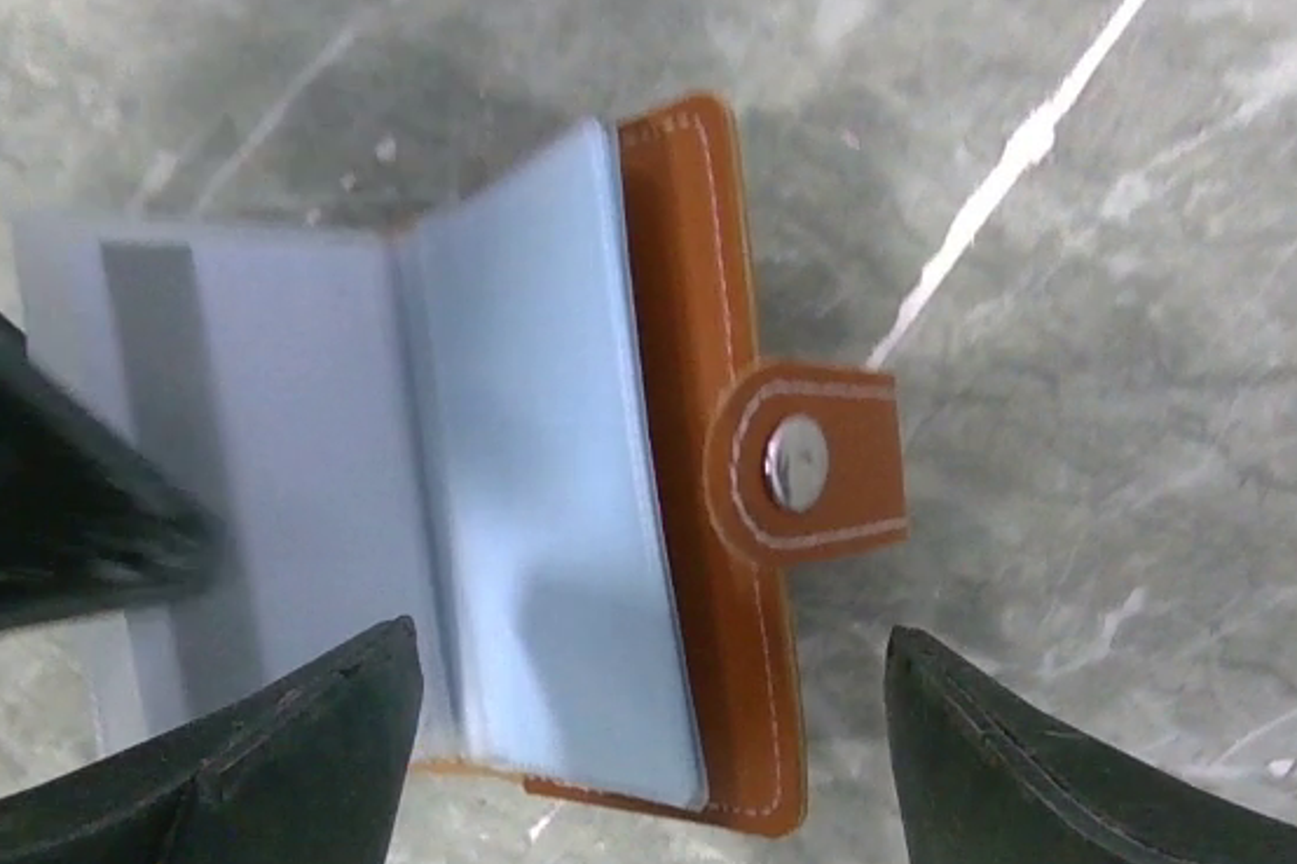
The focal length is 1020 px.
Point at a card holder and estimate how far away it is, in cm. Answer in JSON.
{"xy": [471, 408], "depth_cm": 16.3}
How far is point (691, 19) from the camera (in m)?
0.17
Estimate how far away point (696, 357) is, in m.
0.14
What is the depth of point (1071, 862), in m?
0.08
